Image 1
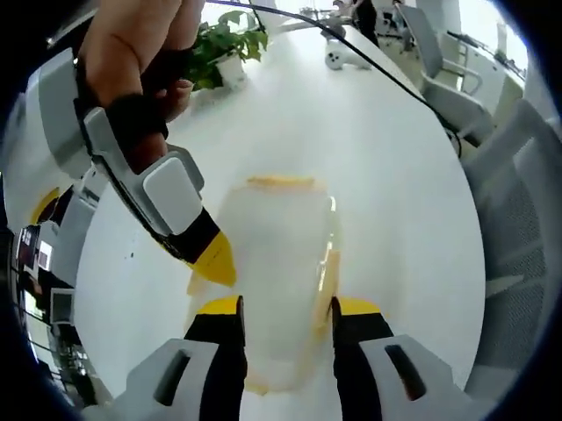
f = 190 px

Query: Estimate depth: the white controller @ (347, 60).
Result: ~0.365 m
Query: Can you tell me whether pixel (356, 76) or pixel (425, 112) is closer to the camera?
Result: pixel (425, 112)
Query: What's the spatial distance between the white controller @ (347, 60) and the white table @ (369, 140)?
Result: ~0.329 m
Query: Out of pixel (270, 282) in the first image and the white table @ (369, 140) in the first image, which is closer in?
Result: pixel (270, 282) in the first image
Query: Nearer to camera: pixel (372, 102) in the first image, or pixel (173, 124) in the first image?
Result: pixel (372, 102) in the first image
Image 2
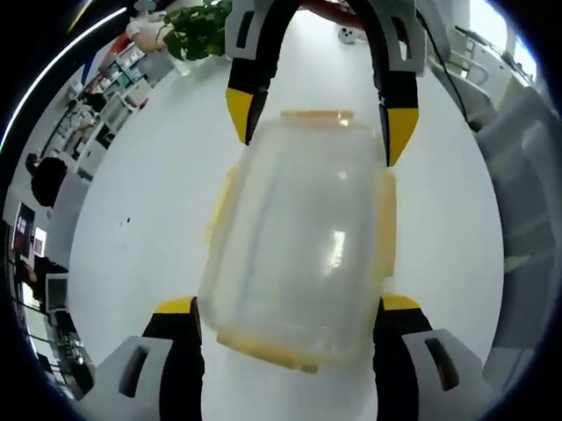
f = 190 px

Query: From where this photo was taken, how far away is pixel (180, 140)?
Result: ~0.304 m
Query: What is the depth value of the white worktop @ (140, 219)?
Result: ~0.254 m
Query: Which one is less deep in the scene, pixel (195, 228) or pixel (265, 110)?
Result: pixel (195, 228)
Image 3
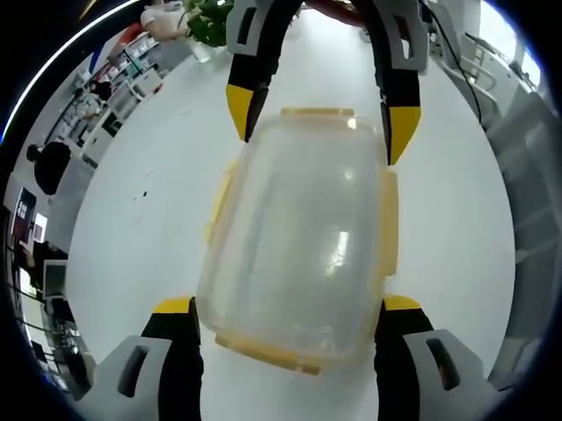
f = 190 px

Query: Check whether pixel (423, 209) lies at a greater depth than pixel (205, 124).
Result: no
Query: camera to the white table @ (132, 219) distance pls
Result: ~0.255 m
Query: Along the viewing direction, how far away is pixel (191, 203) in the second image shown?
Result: ~0.232 m
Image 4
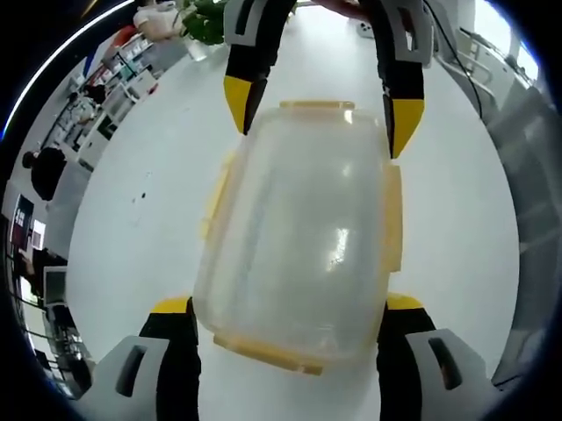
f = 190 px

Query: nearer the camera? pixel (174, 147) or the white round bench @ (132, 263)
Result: the white round bench @ (132, 263)
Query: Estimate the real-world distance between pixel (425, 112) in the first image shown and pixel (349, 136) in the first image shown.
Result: ~0.189 m
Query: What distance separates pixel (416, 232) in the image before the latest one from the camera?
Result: ~0.151 m
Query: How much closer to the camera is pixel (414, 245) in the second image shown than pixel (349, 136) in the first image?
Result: 0.119 m
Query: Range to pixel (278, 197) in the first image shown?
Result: ~0.248 m
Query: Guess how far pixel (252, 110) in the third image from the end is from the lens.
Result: ~0.121 m
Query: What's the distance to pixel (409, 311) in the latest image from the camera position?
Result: ~0.071 m
